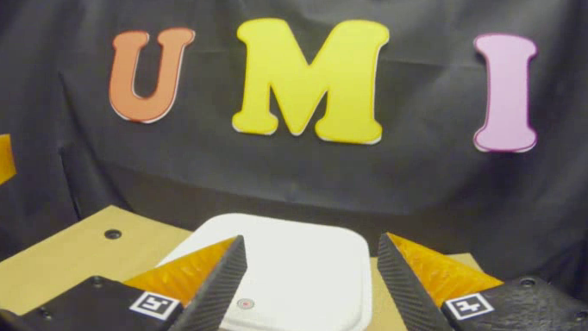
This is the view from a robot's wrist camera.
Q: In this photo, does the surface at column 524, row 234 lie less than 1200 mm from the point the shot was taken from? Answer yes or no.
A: Yes.
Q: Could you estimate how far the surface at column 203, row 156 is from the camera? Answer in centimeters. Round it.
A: 67 cm.
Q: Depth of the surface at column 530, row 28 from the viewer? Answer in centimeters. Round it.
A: 39 cm.
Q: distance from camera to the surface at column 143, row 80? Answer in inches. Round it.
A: 26 in.
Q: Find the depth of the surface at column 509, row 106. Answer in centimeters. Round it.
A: 46 cm.
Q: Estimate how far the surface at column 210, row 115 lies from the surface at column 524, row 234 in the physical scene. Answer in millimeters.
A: 925 mm.
